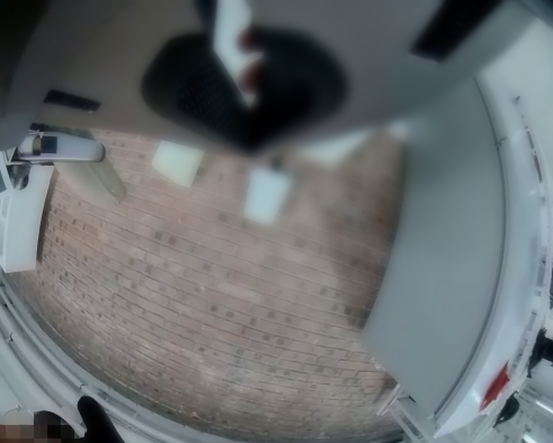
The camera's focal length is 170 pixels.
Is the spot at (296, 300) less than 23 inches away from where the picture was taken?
No.
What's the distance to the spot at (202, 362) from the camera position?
25.3 inches.
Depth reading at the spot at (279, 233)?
The depth is 30.0 inches.
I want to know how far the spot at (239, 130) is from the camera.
I'd say 3.9 inches.
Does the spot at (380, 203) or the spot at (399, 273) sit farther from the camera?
The spot at (380, 203) sits farther back.
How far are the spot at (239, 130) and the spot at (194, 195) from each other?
Roughly 28.6 inches.
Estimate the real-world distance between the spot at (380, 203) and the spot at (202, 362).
Estimated: 48.9 inches.
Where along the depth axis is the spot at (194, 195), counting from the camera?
28.7 inches, roughly.
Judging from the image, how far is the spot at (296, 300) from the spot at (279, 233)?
It's about 12.6 inches.
